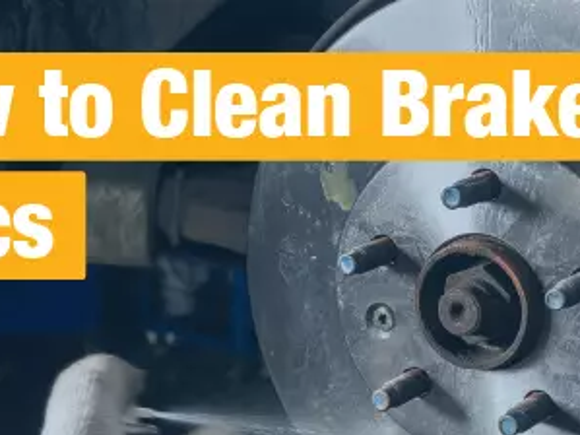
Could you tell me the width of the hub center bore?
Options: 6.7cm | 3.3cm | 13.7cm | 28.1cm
6.7cm
